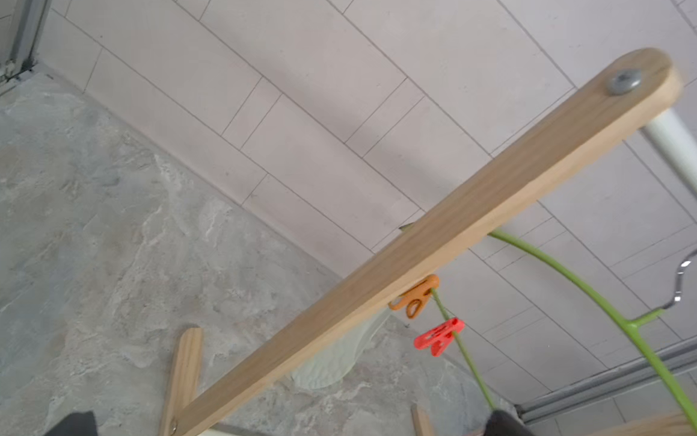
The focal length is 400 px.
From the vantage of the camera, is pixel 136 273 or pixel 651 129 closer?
pixel 651 129

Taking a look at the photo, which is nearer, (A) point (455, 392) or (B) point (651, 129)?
(B) point (651, 129)

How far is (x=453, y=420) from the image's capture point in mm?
752

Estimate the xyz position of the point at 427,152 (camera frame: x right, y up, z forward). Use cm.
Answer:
(11.5, 9.5, 64.3)

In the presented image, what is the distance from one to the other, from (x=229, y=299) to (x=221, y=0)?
1.245 ft

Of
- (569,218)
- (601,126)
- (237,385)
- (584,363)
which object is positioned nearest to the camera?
(601,126)

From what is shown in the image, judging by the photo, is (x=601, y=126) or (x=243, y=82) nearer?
(x=601, y=126)

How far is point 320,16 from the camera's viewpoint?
0.526 m

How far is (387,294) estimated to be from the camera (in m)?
0.255

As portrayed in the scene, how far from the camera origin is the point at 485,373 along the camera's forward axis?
952mm

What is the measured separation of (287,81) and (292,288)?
0.978 feet

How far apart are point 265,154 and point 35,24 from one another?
0.368 meters

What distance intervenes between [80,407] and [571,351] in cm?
88.2

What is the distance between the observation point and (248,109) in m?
0.600

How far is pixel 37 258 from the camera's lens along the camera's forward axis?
0.384 m

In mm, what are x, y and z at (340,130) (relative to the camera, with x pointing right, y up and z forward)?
(-17, 125, 621)

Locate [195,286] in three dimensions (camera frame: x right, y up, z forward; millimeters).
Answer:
(-204, -84, 510)

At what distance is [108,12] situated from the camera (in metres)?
0.513

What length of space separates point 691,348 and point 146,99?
1.048m

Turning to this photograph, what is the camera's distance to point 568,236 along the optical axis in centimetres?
73.1

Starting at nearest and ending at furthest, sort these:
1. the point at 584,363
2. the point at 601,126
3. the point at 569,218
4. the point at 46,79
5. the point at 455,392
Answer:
the point at 601,126 → the point at 46,79 → the point at 569,218 → the point at 455,392 → the point at 584,363

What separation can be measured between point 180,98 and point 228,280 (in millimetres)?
274

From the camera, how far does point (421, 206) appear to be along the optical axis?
0.701m
